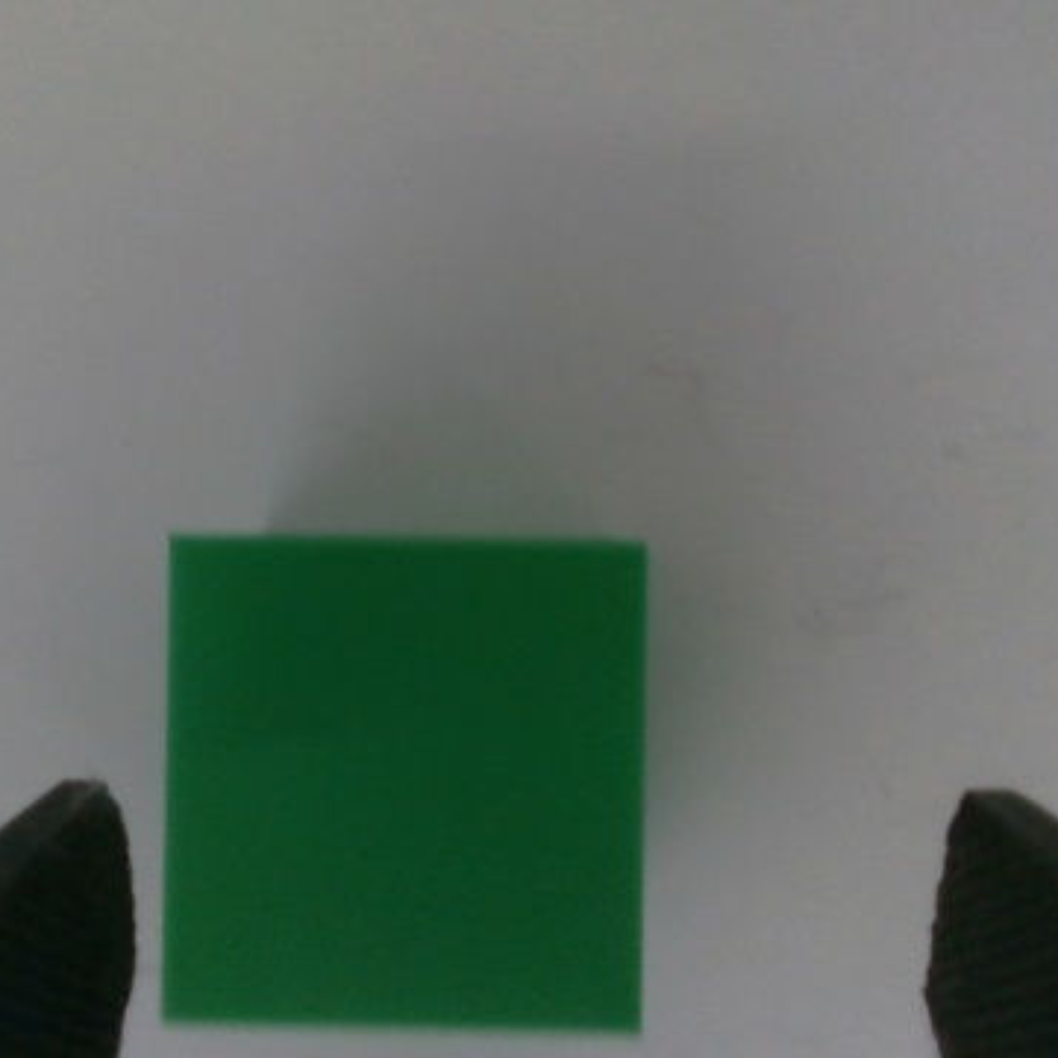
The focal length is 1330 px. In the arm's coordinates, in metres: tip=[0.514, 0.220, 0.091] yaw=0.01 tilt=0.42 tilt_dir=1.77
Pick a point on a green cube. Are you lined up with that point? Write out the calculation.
Green cube: pixel (407, 777)
Where the gripper would land: (543, 832)
Offset right in the picture ~ -0.015 m
Offset up in the picture ~ 0.007 m
Picture right, in the arm's axes = (cos(yaw), sin(yaw)) = (cos(0.01), sin(0.01)) = (1.000, 0.010)
Picture up, in the arm's axes = (-sin(yaw), cos(yaw)) = (-0.010, 1.000)
Move = offset right * picture right + offset up * picture up = -0.015 * (1.000, 0.010) + 0.007 * (-0.010, 1.000) = (-0.015, 0.007) m
New position = tip + move = (0.514, 0.220) + (-0.015, 0.007) = (0.499, 0.227) m
Length of the move = sqrt((-0.015)**2 + 0.007**2) = 0.017 m
Lined up (within 0.02 m)? 0.017 < 0.02, so yes
